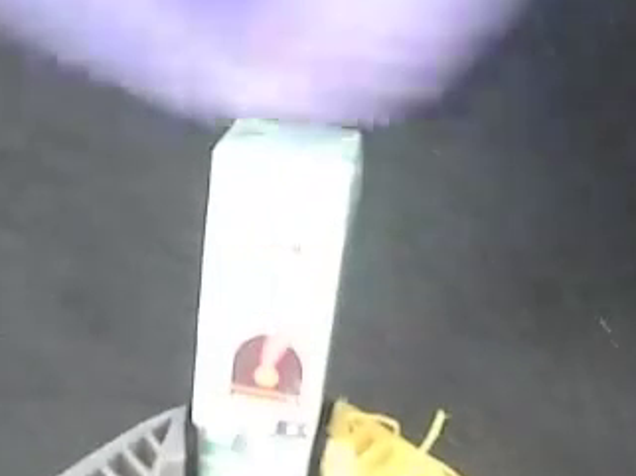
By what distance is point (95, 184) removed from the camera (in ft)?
0.697

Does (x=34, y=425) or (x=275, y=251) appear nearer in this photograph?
(x=275, y=251)

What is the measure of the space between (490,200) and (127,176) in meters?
0.084

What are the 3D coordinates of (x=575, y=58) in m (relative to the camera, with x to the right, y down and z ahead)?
(0.053, -0.037, 0.189)

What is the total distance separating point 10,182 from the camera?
0.216 meters

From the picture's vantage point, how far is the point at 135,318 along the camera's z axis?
0.714 ft

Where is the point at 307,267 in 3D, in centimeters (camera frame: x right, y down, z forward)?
(-0.1, 0.4, 11.9)

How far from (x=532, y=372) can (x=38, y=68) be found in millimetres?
133

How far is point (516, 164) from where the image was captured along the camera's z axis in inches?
7.69

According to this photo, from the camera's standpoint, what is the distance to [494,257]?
200mm

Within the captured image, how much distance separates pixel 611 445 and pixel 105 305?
0.121 m

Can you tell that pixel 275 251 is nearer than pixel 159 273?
Yes

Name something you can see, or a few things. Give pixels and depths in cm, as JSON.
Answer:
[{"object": "white block", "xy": [275, 285], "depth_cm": 12.0}]

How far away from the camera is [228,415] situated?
0.418 feet

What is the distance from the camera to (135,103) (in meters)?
0.205

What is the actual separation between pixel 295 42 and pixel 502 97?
4.6cm

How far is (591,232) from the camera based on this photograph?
0.642 ft
